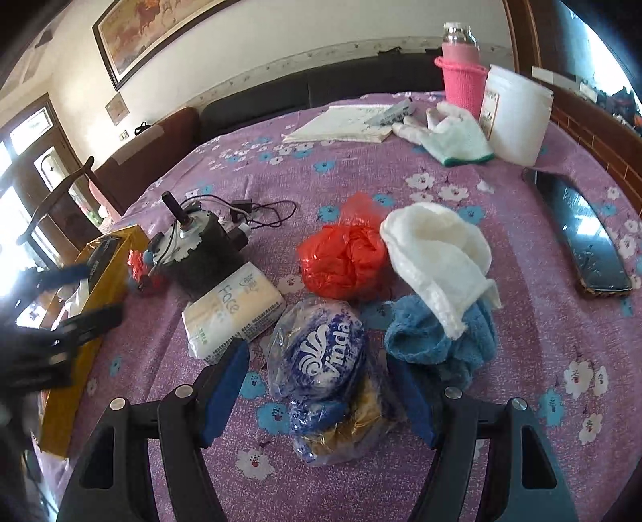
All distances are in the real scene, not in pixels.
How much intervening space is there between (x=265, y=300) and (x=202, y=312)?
4.7 centimetres

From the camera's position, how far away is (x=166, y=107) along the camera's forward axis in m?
1.408

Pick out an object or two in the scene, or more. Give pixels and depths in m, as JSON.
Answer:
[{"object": "vinda tissue bag", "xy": [321, 357], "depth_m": 0.099}]

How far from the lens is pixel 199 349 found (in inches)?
5.24

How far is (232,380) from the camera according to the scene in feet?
0.297

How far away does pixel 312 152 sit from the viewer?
12.34 inches

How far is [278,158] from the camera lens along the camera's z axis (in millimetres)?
331

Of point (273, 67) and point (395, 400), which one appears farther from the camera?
point (273, 67)

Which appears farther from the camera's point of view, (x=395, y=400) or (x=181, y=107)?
(x=181, y=107)

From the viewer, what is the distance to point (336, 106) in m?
0.439

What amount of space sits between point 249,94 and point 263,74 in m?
0.211

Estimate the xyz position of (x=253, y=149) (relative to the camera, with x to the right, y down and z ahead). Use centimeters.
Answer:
(-11.9, -24.0, 40.9)

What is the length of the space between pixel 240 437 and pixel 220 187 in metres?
0.322

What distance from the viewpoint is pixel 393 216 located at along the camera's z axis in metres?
0.101

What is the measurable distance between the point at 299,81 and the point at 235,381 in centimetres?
154.4

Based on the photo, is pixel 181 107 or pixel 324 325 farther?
pixel 181 107

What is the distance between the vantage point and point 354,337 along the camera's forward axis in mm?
106

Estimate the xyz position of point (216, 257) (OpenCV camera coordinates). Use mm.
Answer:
(-73, -14, 167)
